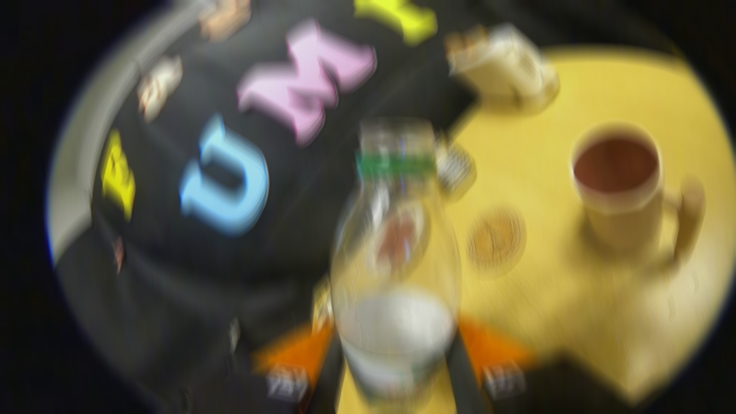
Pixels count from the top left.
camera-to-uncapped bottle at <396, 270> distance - 9 cm
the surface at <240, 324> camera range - 78 cm
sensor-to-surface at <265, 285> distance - 77 cm
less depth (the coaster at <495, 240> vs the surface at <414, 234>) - the surface at <414, 234>
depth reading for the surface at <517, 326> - 18 cm
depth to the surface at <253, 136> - 62 cm
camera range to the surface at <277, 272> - 75 cm
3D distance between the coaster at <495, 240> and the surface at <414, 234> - 26 cm
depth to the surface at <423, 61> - 60 cm
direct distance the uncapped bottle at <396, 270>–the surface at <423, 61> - 76 cm
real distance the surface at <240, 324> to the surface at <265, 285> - 29 cm
